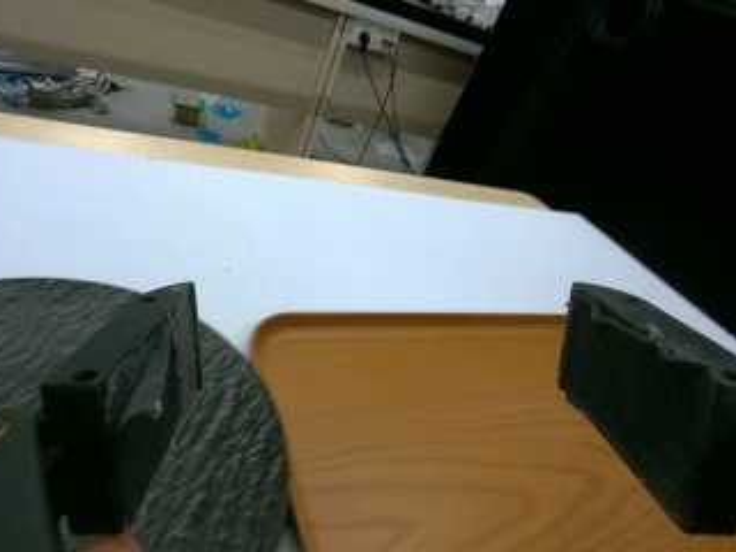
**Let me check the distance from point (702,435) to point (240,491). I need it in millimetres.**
About 184 millimetres, straight-line.

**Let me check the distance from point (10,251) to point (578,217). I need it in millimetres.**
About 694 millimetres, straight-line.

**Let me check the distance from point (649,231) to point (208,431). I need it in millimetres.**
About 1116 millimetres, straight-line.

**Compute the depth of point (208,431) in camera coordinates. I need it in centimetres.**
About 22.4 centimetres from the camera.

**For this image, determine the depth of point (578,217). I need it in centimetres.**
Somewhere near 74.1 centimetres.

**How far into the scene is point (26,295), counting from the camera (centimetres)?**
Maybe 24.2 centimetres.

